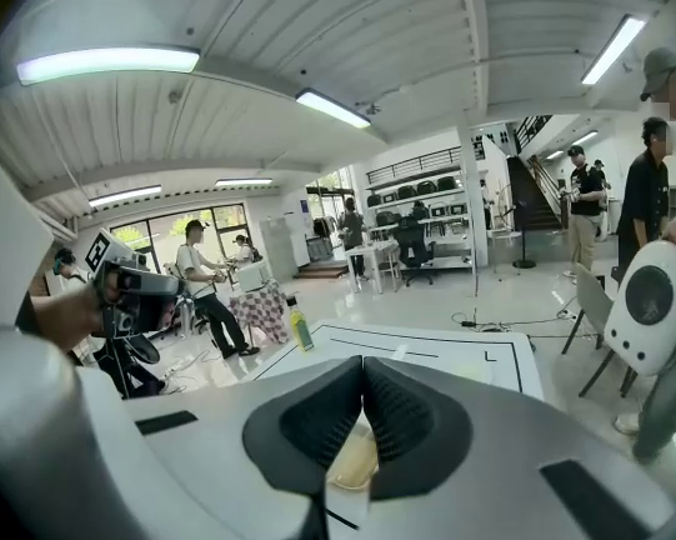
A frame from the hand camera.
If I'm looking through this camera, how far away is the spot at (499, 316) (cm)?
161.7 centimeters
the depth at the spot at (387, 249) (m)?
3.138 meters
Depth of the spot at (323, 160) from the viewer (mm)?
4371 millimeters
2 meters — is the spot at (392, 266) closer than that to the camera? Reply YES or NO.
NO
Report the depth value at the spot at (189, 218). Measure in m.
4.259 meters
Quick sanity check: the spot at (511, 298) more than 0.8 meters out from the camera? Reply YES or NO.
YES
